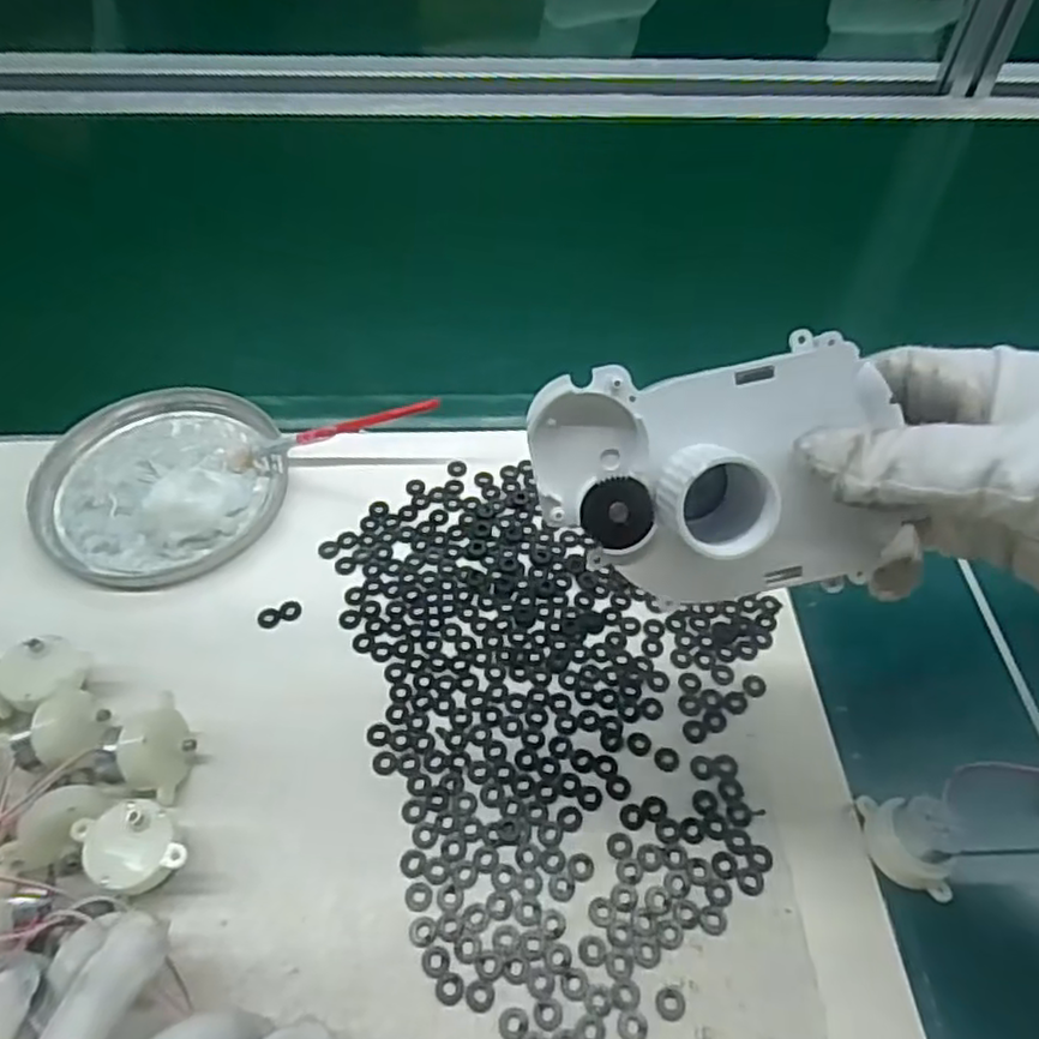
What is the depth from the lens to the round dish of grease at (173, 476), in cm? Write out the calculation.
Edges: (27, 489), (286, 487)
True span across the line of sight ≈ 14.2 cm
Apparent span = √((286 − 27)² + (489 − 487)²) = 259 px
Focal length ≈ 780 px
Depth = focal length × true span / apparent span = 780 × 14.2 / 259 = 42.8 cm
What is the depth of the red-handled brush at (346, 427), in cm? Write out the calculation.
Edges: (229, 463), (437, 398)
True span across the line of sight ≈ 12.0 cm
Apparent span = √((437 − 229)² + (463 − 398)²) = 218 px
Depth = focal length × true span / apparent span = 780 × 12.0 / 218 = 42.9 cm
